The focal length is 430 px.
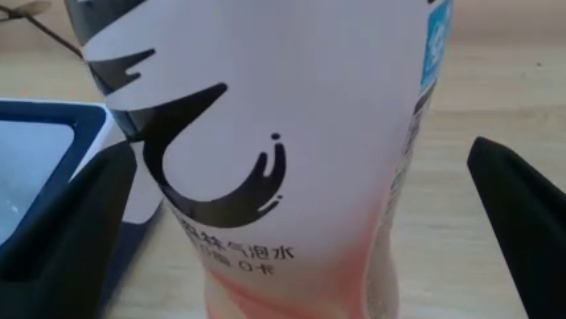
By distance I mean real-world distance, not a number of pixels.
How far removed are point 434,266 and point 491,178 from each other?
8.1 cm

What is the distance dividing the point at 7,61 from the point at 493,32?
38.7 centimetres

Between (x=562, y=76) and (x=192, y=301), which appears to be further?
(x=562, y=76)

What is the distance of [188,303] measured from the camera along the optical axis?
0.604ft

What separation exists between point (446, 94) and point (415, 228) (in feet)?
0.336

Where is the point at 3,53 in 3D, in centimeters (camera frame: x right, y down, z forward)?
(-24.8, -9.4, 37.6)

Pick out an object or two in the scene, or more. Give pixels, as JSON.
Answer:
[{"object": "bottle", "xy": [288, 159]}]

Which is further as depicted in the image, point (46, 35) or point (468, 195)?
point (46, 35)

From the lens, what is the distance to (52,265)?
3.06 inches

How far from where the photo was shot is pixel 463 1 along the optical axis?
1.103ft

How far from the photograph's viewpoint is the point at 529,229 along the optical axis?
94mm

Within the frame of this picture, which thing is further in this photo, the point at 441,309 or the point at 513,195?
the point at 441,309

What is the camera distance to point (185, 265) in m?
0.198

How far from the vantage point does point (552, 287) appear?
8.5cm

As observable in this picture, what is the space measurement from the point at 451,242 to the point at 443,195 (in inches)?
1.08

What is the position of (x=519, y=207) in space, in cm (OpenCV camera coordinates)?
(5.3, 1.1, 9.8)

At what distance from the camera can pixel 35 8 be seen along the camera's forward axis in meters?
0.445

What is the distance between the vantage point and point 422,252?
185 mm
